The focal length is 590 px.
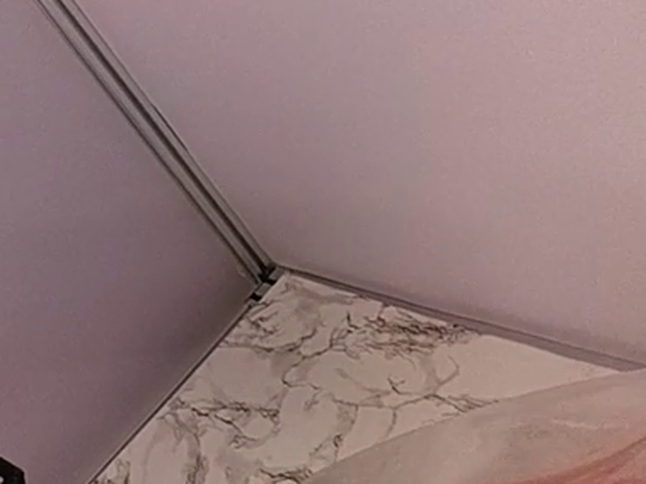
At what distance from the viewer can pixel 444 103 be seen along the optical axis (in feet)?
1.237

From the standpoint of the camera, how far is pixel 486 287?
1.645 ft

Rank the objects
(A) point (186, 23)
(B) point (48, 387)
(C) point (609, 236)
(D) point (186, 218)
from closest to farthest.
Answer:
1. (C) point (609, 236)
2. (A) point (186, 23)
3. (B) point (48, 387)
4. (D) point (186, 218)

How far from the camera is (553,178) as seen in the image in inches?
14.11

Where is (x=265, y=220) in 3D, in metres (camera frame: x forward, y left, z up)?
(0.714, 0.071, 0.026)

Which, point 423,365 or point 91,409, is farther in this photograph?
point 91,409

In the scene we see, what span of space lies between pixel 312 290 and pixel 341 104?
0.955ft

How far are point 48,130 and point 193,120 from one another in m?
0.174

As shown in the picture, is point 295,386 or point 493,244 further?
point 295,386

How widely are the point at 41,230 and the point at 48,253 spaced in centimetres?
2.8

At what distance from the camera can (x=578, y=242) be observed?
382 mm

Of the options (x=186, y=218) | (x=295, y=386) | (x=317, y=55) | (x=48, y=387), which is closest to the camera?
(x=317, y=55)

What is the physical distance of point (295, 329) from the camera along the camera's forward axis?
25.82 inches

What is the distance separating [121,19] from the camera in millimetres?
571

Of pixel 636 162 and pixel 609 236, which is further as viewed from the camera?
pixel 609 236

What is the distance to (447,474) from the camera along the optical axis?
1.400ft

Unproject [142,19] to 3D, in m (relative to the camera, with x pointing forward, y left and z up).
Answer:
(0.547, 0.179, 0.226)

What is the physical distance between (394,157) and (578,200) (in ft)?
0.505

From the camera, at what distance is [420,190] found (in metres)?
0.467

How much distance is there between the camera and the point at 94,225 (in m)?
0.669

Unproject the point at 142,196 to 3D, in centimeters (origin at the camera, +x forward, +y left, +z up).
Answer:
(70.6, 22.4, 5.6)

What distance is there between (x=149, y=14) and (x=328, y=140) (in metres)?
0.221

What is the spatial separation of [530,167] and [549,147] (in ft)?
0.087
